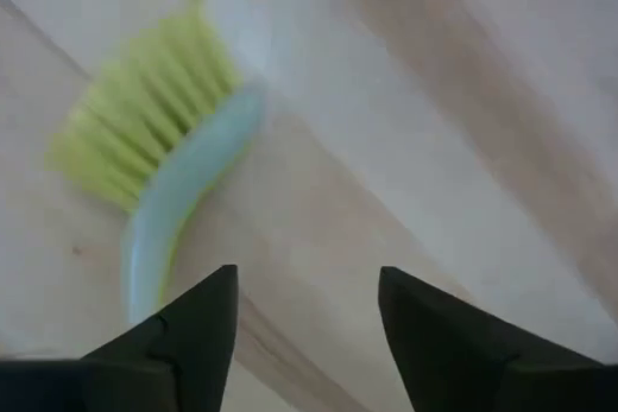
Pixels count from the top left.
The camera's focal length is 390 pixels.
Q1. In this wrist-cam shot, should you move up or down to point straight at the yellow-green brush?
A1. up

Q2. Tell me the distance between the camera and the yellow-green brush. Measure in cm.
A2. 14.7 centimetres

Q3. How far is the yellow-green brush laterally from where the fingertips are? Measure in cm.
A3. left by 5.1 centimetres

